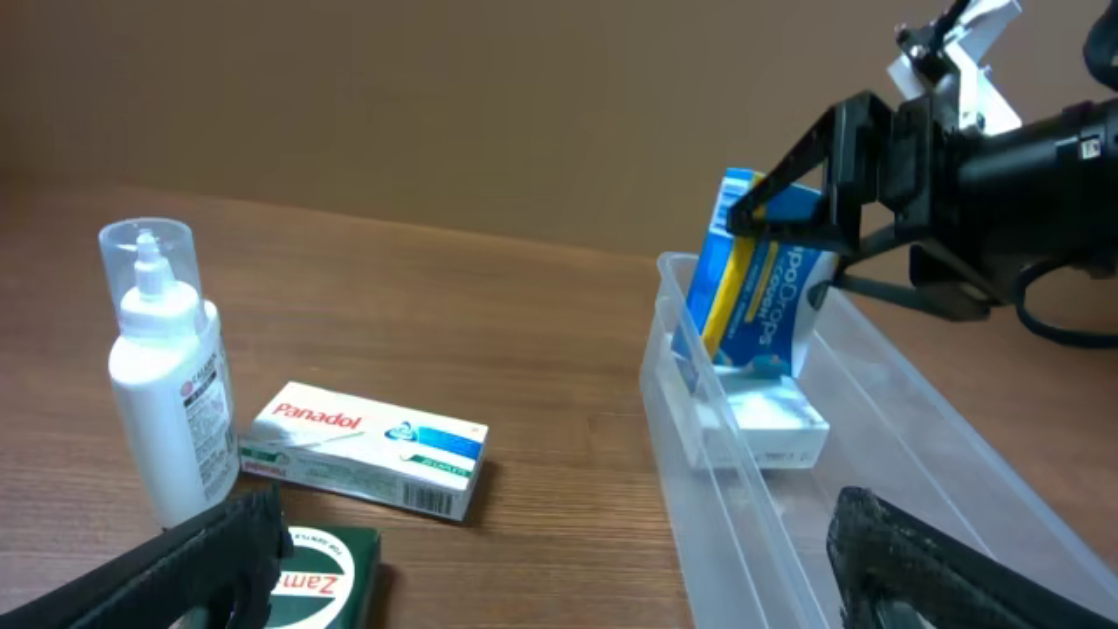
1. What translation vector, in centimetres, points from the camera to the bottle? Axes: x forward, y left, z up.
[22.1, 15.4, -2.0]
